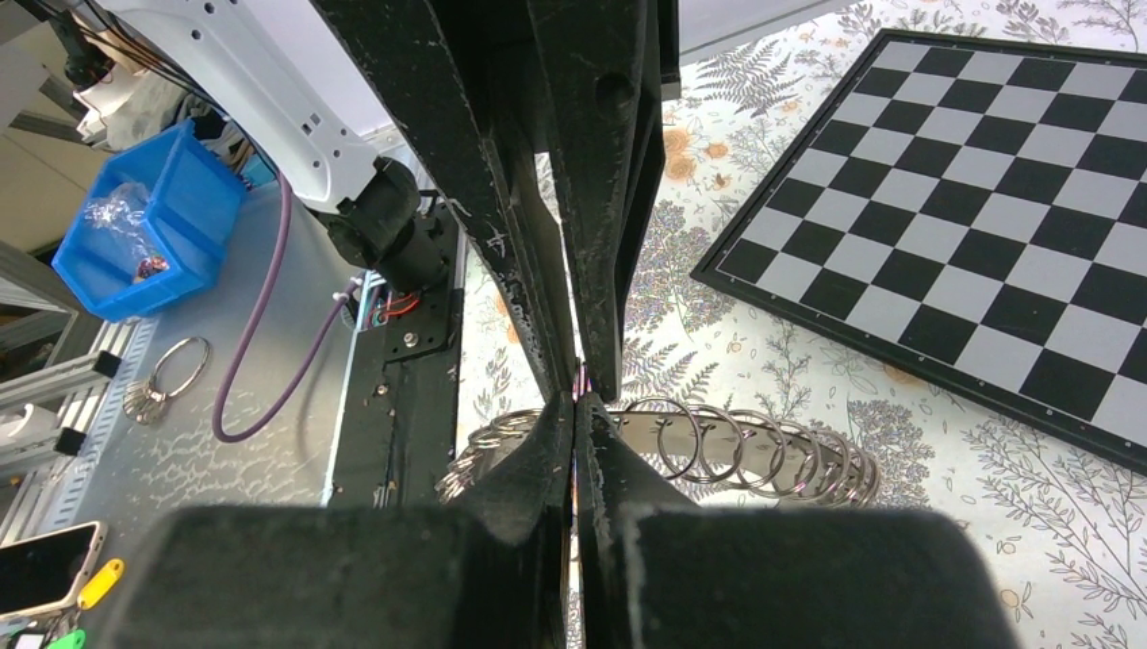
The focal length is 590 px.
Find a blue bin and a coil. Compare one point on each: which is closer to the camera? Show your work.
Blue bin: pixel (192, 185), depth: about 76.0 cm
Coil: pixel (818, 460), depth: about 36.4 cm
Compare the depths: 36.4 < 76.0
Answer: coil
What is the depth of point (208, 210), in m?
0.78
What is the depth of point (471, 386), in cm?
52.0
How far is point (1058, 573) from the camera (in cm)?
31.0
